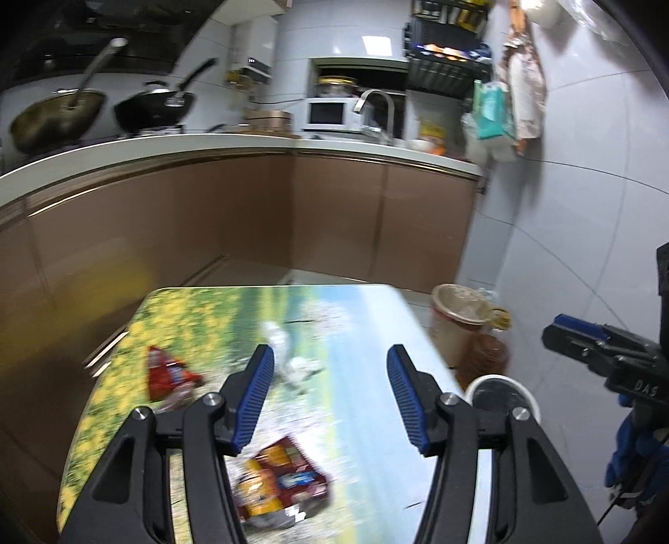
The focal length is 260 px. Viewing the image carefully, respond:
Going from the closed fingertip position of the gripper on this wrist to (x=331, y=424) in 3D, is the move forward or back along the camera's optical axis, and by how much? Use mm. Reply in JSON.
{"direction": "forward", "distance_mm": 158}

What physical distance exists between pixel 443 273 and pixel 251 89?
67.36 inches

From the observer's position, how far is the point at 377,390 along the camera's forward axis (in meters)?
0.342

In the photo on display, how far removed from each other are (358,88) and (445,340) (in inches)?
67.88

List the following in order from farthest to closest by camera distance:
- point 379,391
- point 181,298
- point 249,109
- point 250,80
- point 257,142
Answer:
point 249,109
point 250,80
point 257,142
point 181,298
point 379,391

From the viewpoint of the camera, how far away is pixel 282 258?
4.259ft

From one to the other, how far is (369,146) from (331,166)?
0.683ft

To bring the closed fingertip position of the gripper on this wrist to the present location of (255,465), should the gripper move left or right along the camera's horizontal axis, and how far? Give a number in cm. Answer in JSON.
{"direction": "left", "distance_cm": 7.2}

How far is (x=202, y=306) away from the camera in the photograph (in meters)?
0.478

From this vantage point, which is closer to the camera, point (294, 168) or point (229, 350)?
point (229, 350)

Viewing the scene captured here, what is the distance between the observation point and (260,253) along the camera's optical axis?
1.041 meters

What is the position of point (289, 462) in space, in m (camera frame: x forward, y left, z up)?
(0.217, 0.043, -0.186)

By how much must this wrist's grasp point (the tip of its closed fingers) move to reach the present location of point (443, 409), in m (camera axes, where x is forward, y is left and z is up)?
(-0.061, -0.036, -0.006)

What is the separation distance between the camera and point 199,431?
0.188 feet

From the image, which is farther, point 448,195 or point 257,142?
point 448,195

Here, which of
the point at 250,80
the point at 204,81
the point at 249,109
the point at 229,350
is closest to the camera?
the point at 229,350

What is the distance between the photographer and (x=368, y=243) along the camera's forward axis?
1280 millimetres

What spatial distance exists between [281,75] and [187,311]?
1.783 meters

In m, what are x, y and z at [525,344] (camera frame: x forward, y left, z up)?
(0.672, -0.663, -0.211)

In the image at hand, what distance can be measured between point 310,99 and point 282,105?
0.679 feet

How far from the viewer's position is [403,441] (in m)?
0.268

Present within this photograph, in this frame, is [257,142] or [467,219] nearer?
[257,142]

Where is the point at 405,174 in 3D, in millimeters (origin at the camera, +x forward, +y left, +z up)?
(1076, -342, 493)

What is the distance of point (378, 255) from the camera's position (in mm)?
1292

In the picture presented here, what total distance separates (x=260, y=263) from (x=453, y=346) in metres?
0.855

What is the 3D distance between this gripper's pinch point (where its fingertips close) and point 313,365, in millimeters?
261

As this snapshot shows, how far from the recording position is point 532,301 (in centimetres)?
68.0
